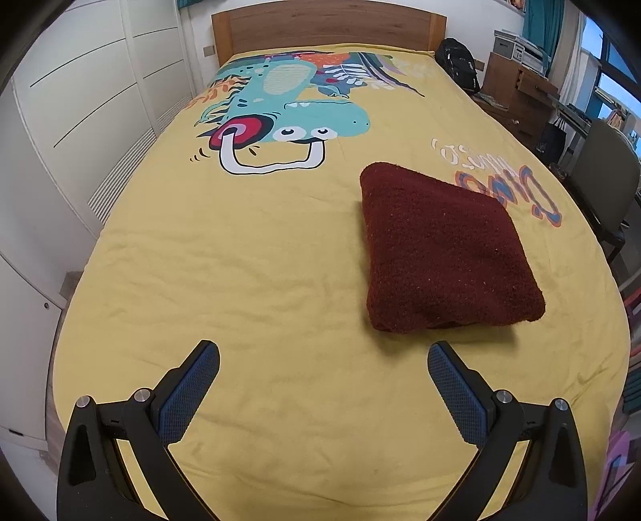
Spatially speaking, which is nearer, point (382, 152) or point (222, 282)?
point (222, 282)

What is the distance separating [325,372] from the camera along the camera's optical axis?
0.274 m

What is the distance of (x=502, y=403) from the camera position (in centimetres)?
6.0

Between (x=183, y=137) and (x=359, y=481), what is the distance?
0.935 meters

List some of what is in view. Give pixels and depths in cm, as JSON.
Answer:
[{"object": "bed", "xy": [248, 256], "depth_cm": 36.5}]

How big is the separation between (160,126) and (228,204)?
1176 millimetres

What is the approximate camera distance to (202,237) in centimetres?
39.0

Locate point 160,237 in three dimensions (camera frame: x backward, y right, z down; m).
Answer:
(-0.399, -0.312, -0.065)

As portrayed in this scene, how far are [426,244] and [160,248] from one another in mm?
434

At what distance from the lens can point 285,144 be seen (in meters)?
0.533

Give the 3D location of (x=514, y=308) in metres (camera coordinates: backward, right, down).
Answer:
(-0.250, 0.249, 0.049)

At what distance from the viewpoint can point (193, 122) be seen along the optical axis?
0.685 m

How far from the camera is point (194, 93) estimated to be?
1.306m

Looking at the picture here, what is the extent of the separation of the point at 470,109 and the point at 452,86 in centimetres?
34.4

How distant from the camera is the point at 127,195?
1.613 ft

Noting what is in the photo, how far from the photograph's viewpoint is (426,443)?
8.63 inches

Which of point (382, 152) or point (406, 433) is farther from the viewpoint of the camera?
point (382, 152)

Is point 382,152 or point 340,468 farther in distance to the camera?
point 382,152
